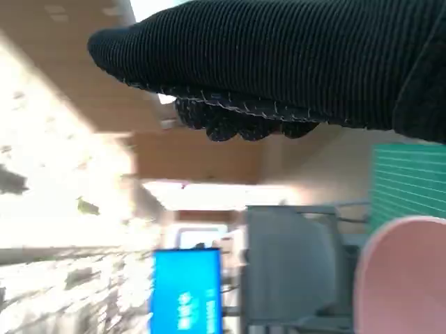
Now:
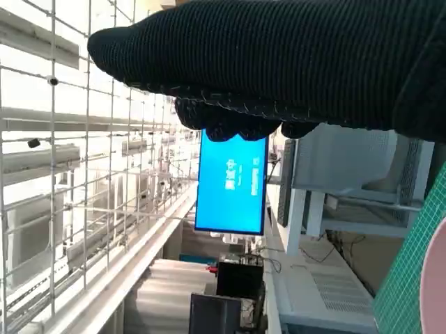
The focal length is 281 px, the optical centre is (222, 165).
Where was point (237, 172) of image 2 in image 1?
[193, 306]
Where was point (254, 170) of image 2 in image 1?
[208, 303]
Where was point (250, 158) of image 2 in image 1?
[204, 290]
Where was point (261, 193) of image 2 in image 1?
[218, 329]
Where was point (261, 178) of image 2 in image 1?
[217, 312]
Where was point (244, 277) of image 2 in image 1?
out of view
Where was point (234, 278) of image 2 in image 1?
out of view
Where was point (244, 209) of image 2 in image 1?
out of view
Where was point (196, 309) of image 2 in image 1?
out of view
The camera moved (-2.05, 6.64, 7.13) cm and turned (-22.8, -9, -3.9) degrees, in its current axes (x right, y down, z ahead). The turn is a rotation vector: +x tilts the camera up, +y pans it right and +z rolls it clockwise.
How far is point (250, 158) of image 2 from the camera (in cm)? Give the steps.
Match in image 1: (204, 290)
Lens distortion: small
Corrected for the turn = (204, 290) rotated by (22.8, 9, 3.9) degrees = (244, 171)
Shift in y = 171 - 158 = 13 px
Pixels from centre = 171 - 165 = 6 px
Depth = (focal length · move down - pixels from centre · move ahead) / shift = (281 · 6.64 - 6 · 7.13) / 13 = (1865.84 - 42.78) / 13 = 1823.06 / 13 = 140.2 cm
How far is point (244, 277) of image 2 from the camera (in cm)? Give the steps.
Match in image 1: out of view, so can't triangulate
Depth ≈ 210.5 cm
